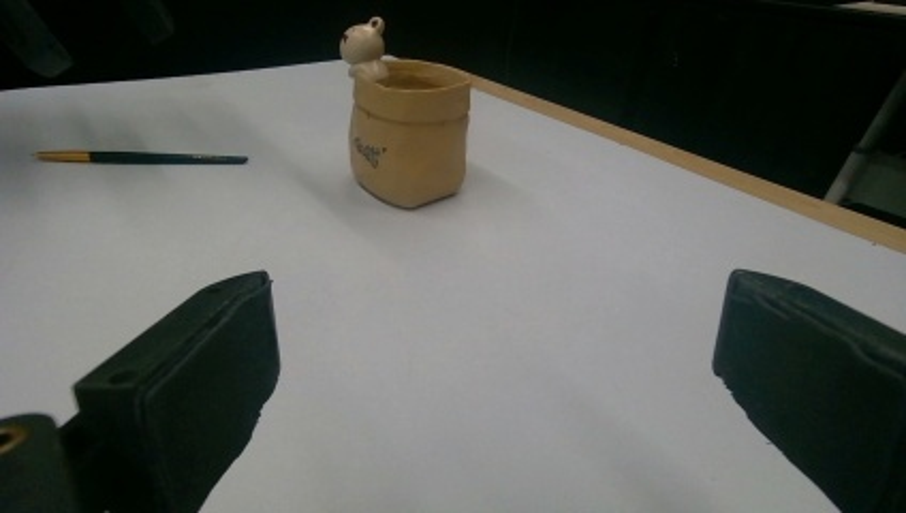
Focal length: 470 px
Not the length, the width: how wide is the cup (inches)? 2.9 inches
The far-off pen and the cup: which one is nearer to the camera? the cup
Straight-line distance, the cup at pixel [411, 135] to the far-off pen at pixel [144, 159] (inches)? 8.4 inches
